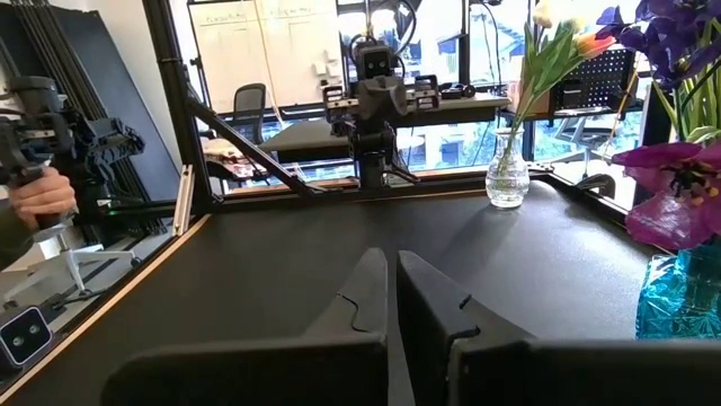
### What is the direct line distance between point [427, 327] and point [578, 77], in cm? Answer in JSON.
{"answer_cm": 250.9}

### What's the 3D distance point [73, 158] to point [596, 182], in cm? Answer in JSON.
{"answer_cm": 97.8}

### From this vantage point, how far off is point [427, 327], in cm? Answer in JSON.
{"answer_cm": 7.1}

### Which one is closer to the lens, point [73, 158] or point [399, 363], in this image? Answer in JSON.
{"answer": "point [399, 363]"}

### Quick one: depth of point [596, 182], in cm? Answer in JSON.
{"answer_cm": 65.5}

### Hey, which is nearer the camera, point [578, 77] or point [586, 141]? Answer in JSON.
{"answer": "point [578, 77]"}

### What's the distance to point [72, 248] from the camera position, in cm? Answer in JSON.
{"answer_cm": 259.7}

